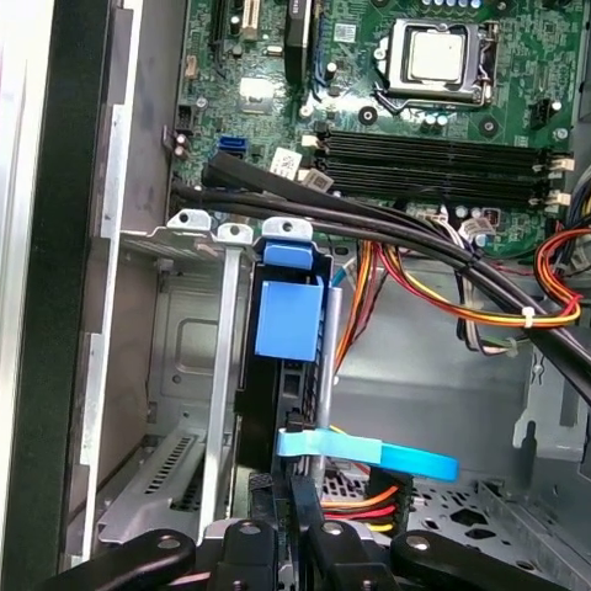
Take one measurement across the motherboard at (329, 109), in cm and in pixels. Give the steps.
True size ≈ 24.4 cm
Endpoints: (180, 96), (569, 131)
Size in pixels = sqrt((569 - 180)^2 + (131 - 96)^2) = 391 px
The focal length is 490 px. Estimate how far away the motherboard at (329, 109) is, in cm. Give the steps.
Distance from the camera = focal length * true size / size in pixels = 490 * 24.4 / 391 = 30.6 cm
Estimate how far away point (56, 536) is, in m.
0.157
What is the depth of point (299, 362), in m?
0.172
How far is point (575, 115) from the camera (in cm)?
31.0
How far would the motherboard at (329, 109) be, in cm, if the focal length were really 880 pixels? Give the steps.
Distance from the camera = focal length * true size / size in pixels = 880 * 24.4 / 391 = 54.9 cm
